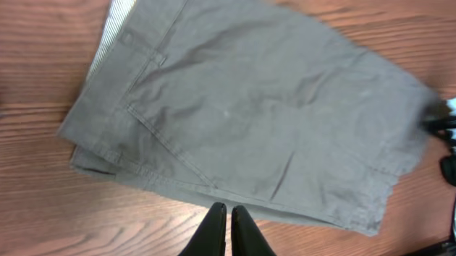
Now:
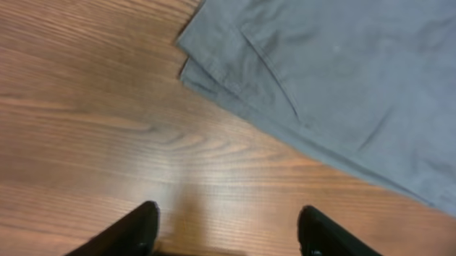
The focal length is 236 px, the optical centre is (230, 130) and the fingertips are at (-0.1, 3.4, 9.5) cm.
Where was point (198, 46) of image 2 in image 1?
[82, 135]
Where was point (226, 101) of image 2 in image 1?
[128, 180]
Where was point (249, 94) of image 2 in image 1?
[148, 170]
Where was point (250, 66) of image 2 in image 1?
[145, 143]
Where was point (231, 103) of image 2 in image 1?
[134, 181]
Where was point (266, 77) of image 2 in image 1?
[162, 152]
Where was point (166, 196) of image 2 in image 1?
out of view
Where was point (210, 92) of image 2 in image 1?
[107, 174]
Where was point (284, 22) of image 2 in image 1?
[169, 99]
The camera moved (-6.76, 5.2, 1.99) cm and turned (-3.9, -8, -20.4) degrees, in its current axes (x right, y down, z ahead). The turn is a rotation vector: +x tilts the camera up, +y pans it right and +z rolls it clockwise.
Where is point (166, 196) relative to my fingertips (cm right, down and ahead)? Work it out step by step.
In image 1: out of view, so can't triangulate
Depth ≈ 33.8 cm
Right of the camera = (x − centre x) × depth ÷ focal length = (166 − 230) × 33.8 ÷ 236 = -9.2 cm
Down from the camera = (y − centre y) × depth ÷ focal length = (196 − 130) × 33.8 ÷ 236 = 9.5 cm
From the fingertips = (right, down, depth) − fingertips = (-9.2, 9.5, 33.8) − (-0.1, 3.4, 9.5) = (-9.1, 6.1, 24.3) cm
Between the fingers? no
